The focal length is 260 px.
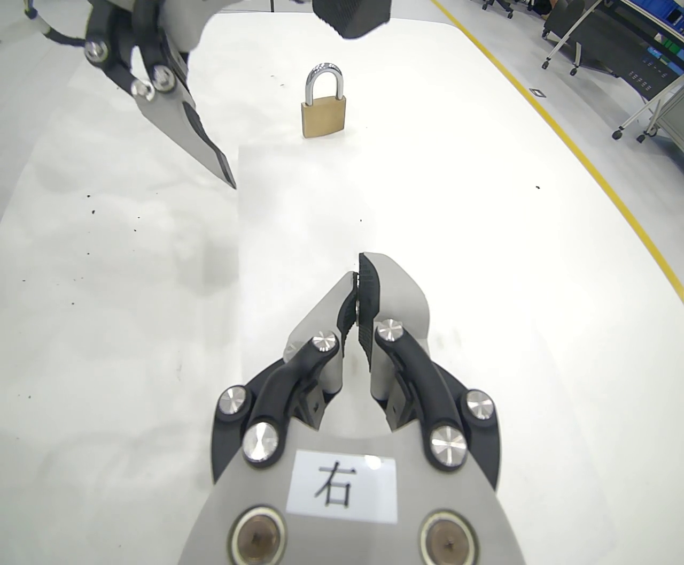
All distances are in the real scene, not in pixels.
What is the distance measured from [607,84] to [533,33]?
1162 mm

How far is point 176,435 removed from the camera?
0.13m

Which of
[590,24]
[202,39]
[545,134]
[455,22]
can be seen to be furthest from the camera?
[455,22]

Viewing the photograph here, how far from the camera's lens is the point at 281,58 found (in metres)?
0.32

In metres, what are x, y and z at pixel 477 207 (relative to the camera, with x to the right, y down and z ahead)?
(0.118, -0.058, 0.222)

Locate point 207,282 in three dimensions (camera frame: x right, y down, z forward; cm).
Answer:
(-9.7, 0.6, 17.6)

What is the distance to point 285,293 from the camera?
0.17 metres

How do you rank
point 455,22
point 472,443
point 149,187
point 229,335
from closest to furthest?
point 472,443 → point 229,335 → point 149,187 → point 455,22

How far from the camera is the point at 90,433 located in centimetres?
13.1

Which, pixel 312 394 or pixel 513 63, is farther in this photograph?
pixel 513 63

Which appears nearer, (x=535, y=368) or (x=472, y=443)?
(x=472, y=443)

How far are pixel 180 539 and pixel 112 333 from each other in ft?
0.41

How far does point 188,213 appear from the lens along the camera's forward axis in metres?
0.20

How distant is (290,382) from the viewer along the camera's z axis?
72mm

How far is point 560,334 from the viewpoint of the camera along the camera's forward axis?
0.17m

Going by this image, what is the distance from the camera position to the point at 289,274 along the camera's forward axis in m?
0.18

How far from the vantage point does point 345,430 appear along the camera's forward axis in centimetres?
13.9

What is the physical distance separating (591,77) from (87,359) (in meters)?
4.09

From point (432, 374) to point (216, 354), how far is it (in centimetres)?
13.5

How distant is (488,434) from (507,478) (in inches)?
4.54

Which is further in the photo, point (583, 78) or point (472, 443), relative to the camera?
point (583, 78)

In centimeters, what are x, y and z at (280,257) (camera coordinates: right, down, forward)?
(-4.7, -1.2, 18.7)

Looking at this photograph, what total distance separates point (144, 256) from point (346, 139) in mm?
207
